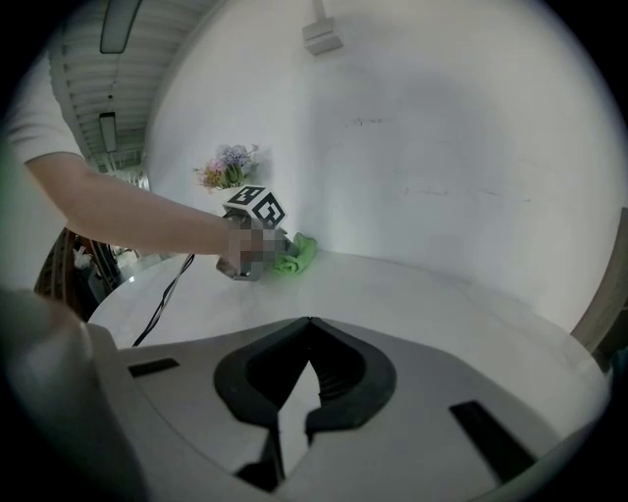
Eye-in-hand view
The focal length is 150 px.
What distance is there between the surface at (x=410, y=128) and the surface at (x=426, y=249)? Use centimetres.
25.6

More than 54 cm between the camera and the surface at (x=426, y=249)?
nope

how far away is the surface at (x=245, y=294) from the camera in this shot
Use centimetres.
26.5

